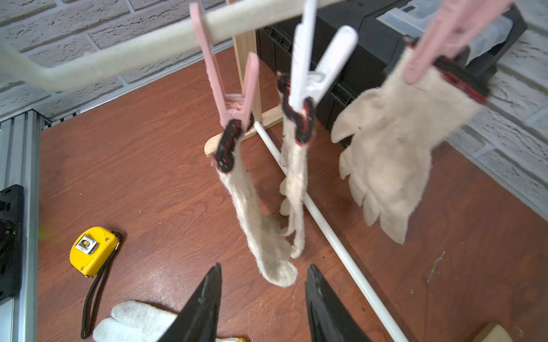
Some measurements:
Write the position of the pink clip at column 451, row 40 relative to the camera as x, y, z, in mm, using the axes x right, y down, z forward.
=> (115, -73, 118)
